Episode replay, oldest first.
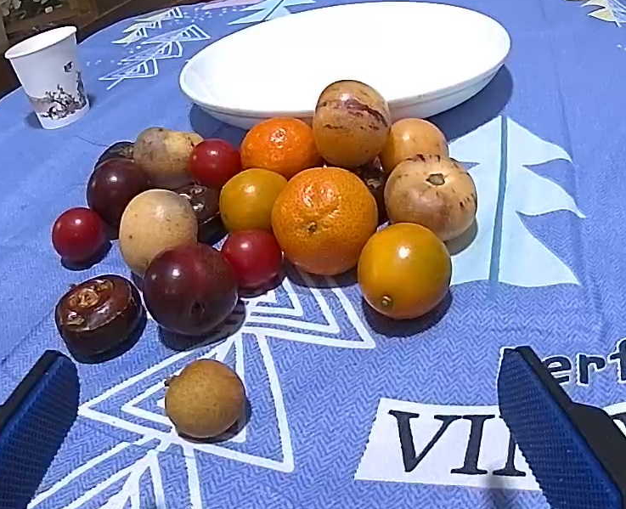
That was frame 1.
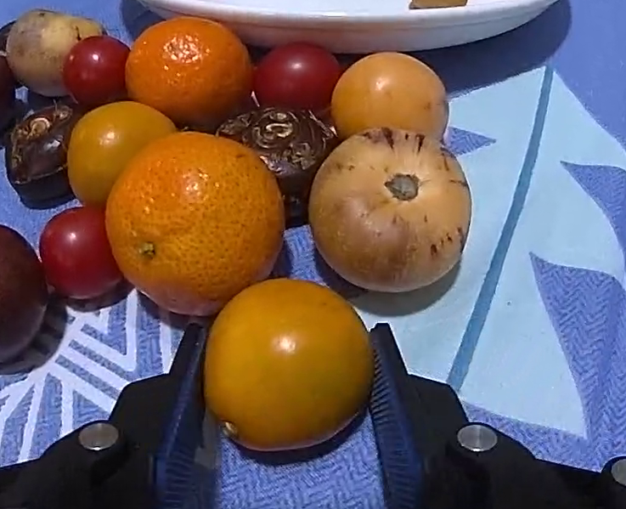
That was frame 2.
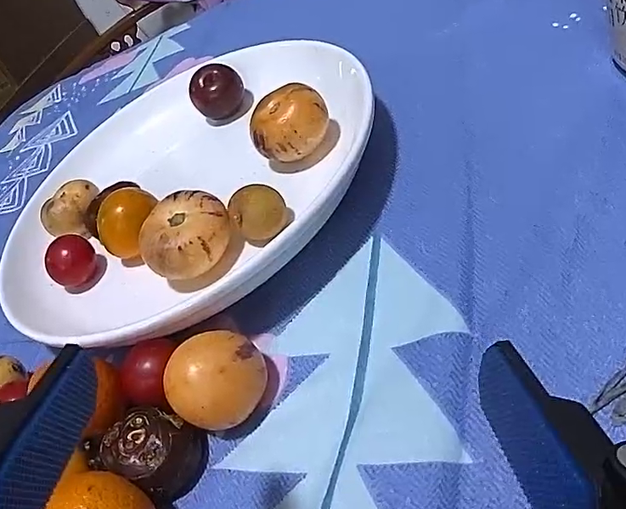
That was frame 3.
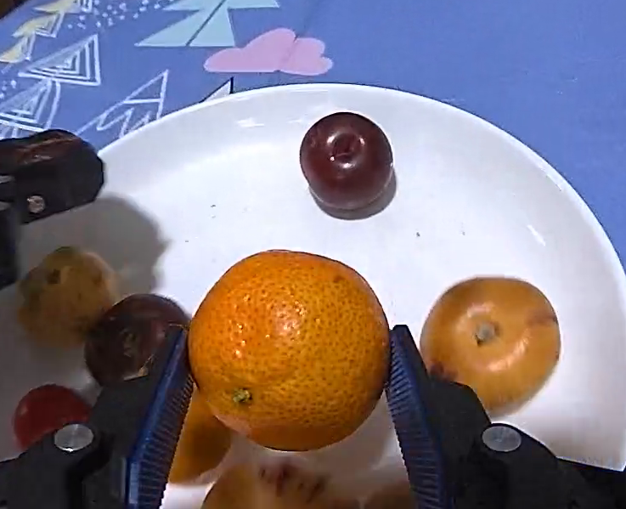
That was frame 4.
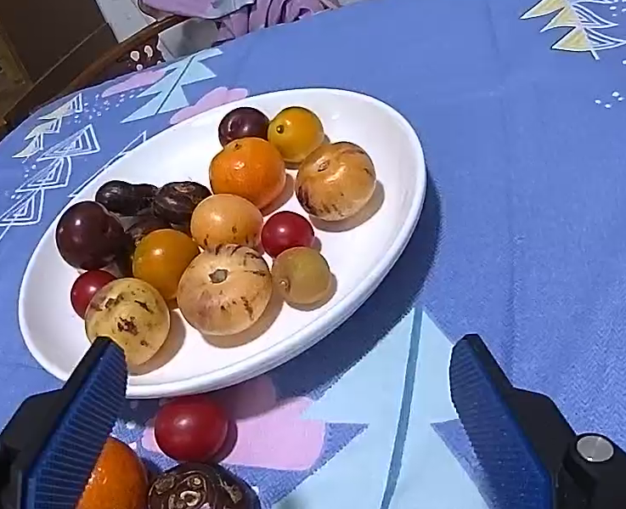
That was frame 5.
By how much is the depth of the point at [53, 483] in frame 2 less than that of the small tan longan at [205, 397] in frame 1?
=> 108 mm
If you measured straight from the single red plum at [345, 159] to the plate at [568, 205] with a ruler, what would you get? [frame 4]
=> roughly 89 mm
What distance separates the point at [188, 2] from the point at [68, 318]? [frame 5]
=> roughly 990 mm
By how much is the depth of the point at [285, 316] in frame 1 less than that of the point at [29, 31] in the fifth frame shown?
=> 865 mm
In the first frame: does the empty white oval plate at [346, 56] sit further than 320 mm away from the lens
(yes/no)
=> yes
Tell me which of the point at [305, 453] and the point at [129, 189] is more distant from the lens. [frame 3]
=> the point at [129, 189]
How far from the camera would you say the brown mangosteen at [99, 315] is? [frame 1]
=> roughly 216 mm
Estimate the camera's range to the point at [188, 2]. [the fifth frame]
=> roughly 1062 mm
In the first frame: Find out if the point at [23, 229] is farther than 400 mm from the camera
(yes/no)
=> no
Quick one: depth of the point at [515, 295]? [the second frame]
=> roughly 143 mm
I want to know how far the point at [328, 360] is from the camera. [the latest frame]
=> roughly 240 mm
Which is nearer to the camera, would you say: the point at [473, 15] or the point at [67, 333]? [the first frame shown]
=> the point at [67, 333]
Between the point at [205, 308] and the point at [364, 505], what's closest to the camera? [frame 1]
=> the point at [364, 505]
